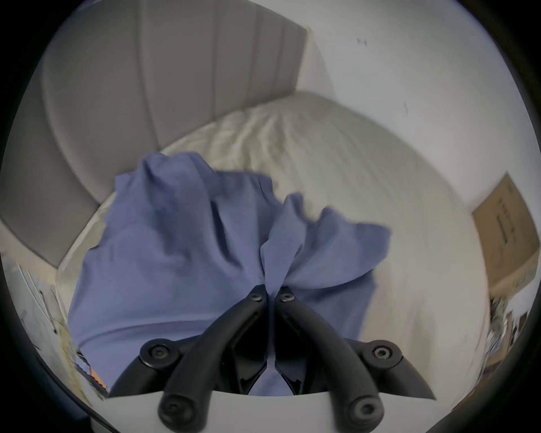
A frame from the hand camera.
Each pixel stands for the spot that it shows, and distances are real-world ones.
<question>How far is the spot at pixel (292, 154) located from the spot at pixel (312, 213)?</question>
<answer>0.130 m</answer>
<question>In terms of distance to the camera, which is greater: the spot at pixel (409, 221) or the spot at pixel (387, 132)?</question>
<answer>the spot at pixel (387, 132)</answer>
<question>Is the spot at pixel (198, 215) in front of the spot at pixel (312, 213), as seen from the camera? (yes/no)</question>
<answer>yes</answer>
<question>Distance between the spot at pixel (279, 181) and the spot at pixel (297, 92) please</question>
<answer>0.696 m</answer>
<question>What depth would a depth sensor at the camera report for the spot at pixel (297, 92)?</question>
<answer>0.628 m</answer>
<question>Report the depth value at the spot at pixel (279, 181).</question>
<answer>0.237 m</answer>
